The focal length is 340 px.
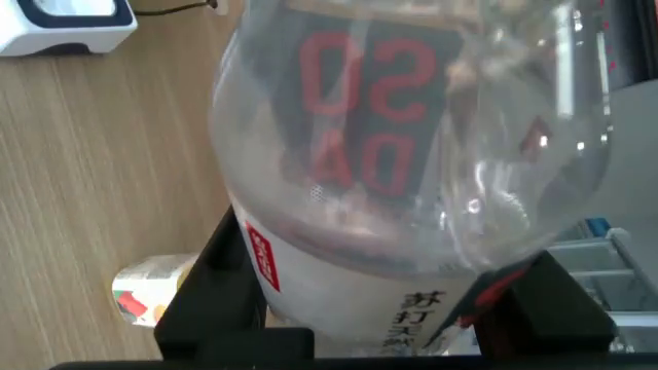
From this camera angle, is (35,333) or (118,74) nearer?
(35,333)

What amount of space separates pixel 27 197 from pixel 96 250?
0.249 feet

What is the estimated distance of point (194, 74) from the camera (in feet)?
1.576

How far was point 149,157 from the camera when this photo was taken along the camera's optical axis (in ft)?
1.317

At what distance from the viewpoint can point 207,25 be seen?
0.518 m

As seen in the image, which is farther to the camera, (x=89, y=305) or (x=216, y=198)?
(x=216, y=198)

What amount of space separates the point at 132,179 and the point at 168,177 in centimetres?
4.6

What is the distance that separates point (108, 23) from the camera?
0.333m

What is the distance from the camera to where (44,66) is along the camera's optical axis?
32.2 centimetres

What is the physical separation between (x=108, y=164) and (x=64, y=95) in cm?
7.8

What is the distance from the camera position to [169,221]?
410 mm

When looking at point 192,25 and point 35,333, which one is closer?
point 35,333

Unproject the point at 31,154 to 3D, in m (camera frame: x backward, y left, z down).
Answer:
(-0.302, 0.269, -0.025)

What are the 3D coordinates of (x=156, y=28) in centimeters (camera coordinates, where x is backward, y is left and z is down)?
(-43.7, 22.4, -20.3)

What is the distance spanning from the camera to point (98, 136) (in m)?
0.355

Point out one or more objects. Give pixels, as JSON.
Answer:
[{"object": "clear bottle", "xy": [412, 154]}]

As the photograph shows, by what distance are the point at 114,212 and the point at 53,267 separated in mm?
74

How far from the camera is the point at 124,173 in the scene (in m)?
0.373
